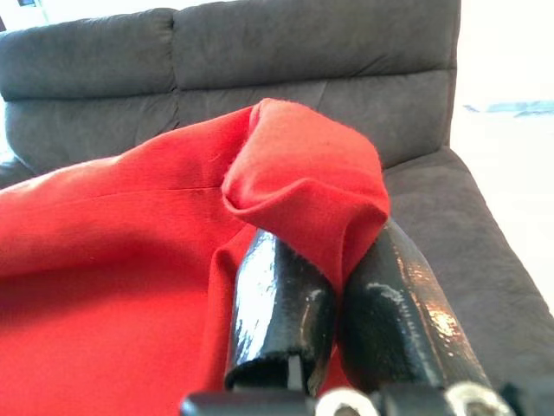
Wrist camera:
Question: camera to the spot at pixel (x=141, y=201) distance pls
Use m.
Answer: Approximately 0.099 m

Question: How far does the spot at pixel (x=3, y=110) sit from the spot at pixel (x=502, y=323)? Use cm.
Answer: Approximately 152.0 cm

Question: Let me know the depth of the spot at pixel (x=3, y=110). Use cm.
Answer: Approximately 120.3 cm

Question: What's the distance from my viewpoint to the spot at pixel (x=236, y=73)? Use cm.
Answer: Approximately 89.3 cm

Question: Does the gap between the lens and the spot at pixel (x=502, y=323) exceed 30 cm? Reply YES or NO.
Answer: YES

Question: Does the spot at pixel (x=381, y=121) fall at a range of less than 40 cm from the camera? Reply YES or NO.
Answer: NO

